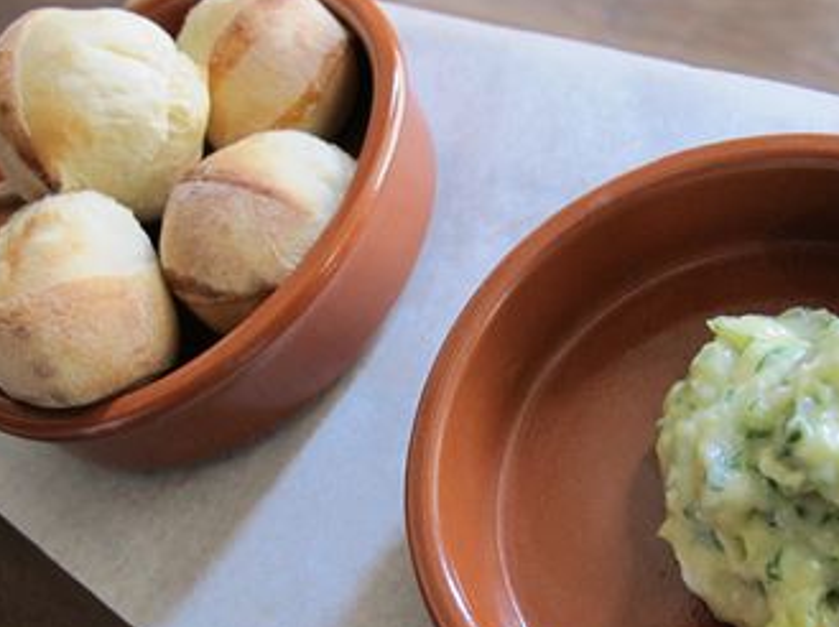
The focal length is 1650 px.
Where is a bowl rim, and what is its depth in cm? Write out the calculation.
Position in the image: (274, 307)
Edge pixels: (3, 429), (396, 42)
Apparent size = √((396 − 3)² + (429 − 42)²) = 552 px
Real size ≈ 11.7 cm
Depth = focal length × real size ÷ apparent size = 1650 × 11.7 ÷ 552 = 35.0 cm
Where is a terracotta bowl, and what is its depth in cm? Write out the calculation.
Position in the image: (289, 314)
Edge pixels: (75, 447), (416, 105)
Apparent size = √((416 − 75)² + (447 − 105)²) = 483 px
Real size ≈ 10.5 cm
Depth = focal length × real size ÷ apparent size = 1650 × 10.5 ÷ 483 = 35.9 cm
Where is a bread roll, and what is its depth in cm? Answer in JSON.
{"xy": [93, 105], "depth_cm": 35.6}
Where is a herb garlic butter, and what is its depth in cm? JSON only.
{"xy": [814, 482], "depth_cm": 28.7}
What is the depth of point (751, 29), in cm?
43.1
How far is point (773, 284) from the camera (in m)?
0.336
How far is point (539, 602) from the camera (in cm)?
31.8
